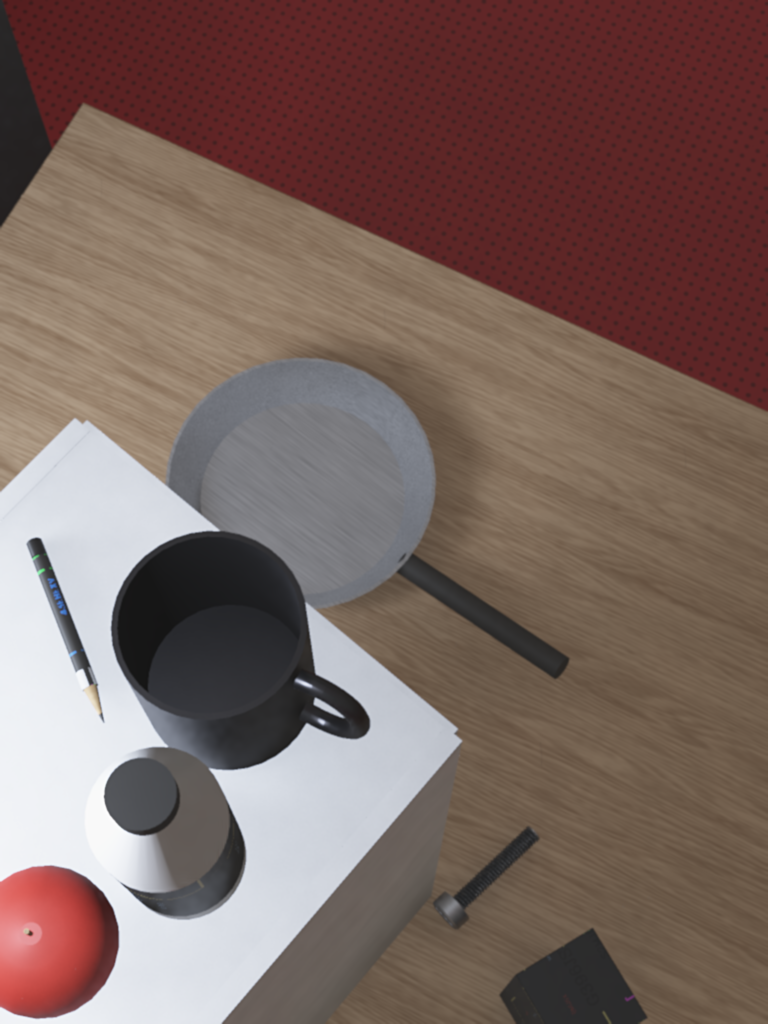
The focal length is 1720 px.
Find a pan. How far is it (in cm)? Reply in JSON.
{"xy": [327, 485], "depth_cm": 156.9}
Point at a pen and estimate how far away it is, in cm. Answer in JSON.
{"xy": [65, 622], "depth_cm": 89.4}
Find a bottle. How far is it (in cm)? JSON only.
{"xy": [166, 832], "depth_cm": 71.8}
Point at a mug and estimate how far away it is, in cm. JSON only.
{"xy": [224, 651], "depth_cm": 89.3}
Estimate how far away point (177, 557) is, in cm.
81.5
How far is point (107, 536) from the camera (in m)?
0.92
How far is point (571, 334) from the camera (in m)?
1.63
